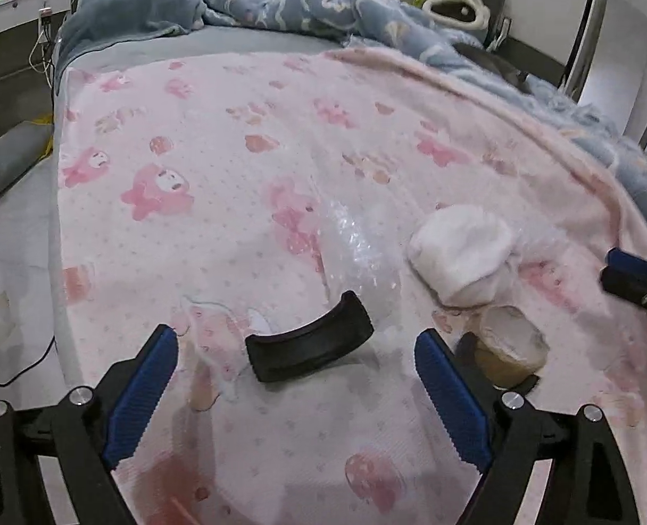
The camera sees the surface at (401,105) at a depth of three hundred ninety-eight millimetres.
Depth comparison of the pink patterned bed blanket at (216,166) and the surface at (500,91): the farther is the surface at (500,91).
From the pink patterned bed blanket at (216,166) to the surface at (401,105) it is two hundred eighty-eight millimetres.
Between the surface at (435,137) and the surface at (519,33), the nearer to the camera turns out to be the surface at (435,137).
